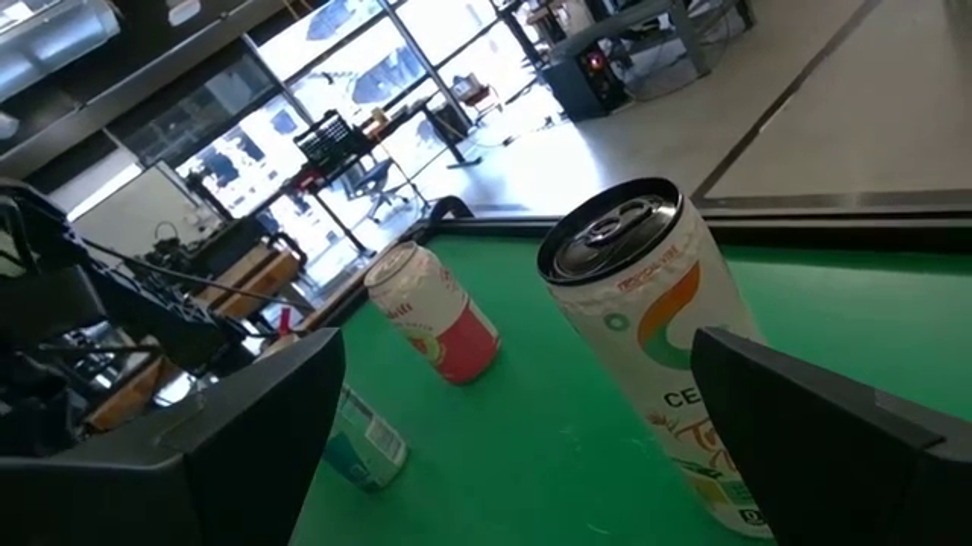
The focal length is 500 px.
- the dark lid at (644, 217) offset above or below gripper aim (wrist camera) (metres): up 0.016
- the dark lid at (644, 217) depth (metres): 0.163
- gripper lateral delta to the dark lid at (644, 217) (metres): right 0.042
